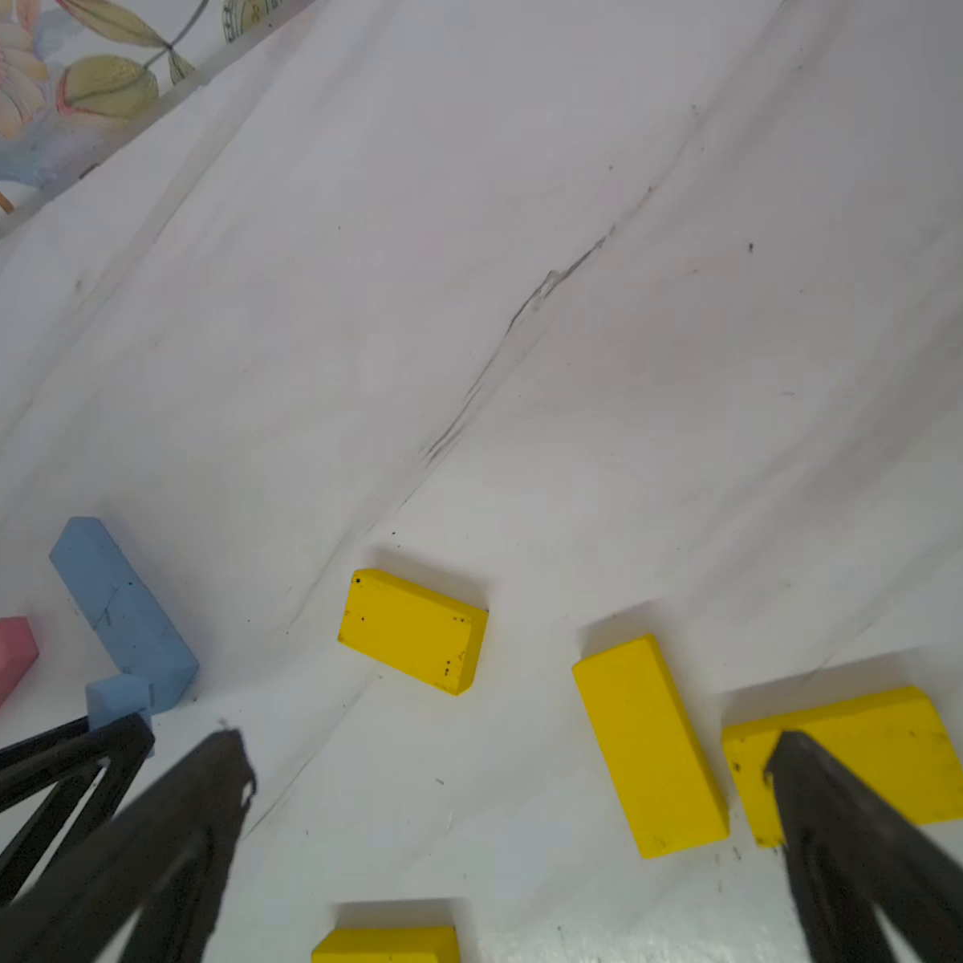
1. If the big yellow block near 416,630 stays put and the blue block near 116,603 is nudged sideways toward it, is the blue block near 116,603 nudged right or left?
right
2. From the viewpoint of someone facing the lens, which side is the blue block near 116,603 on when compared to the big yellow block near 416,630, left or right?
right
